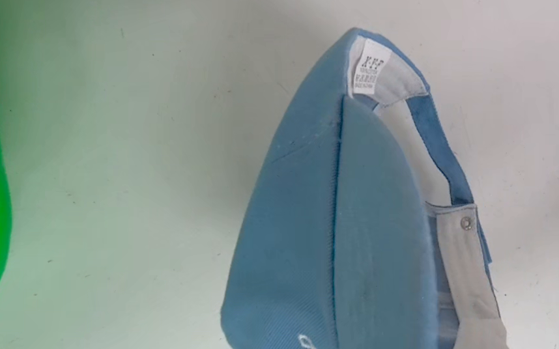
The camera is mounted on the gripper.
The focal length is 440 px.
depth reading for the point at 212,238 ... 31.9 cm
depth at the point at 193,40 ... 33.2 cm
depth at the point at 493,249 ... 33.7 cm
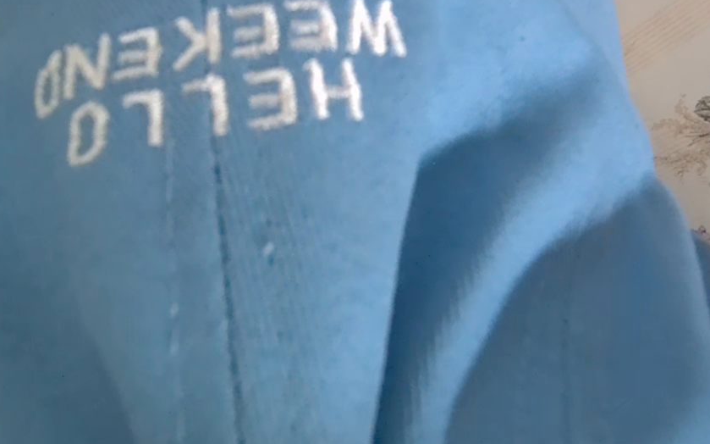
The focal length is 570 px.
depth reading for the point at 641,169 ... 9.7 cm
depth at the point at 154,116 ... 6.6 cm
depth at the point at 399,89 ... 7.2 cm
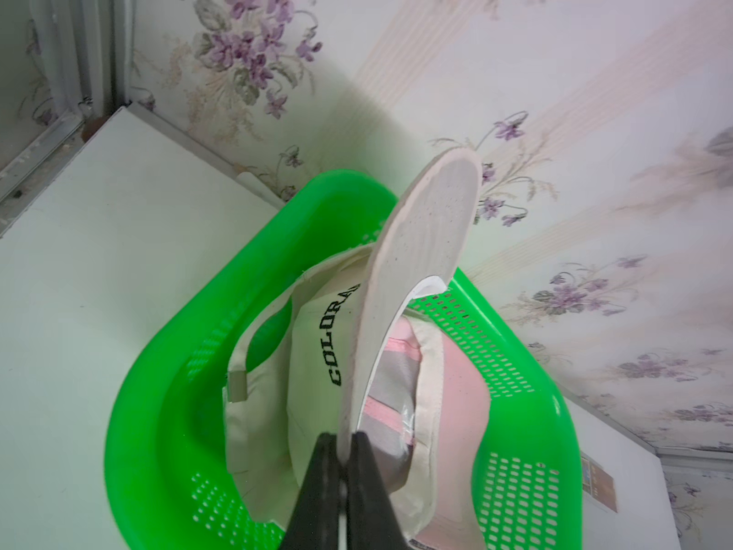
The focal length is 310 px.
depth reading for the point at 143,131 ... 25.4 cm
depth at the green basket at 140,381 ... 13.2 cm
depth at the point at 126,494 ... 12.0 cm
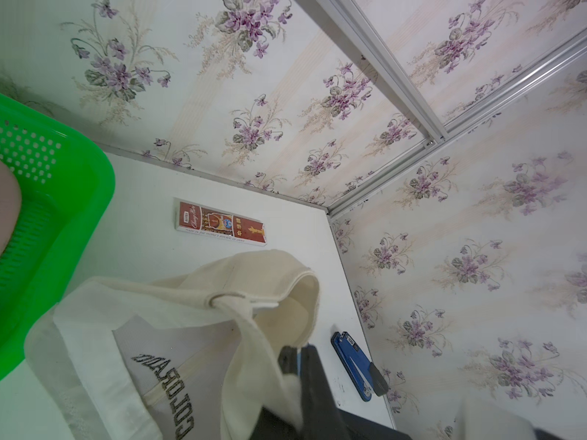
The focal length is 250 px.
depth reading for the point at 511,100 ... 57.6 cm
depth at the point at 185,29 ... 34.0 cm
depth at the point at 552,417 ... 49.2 cm
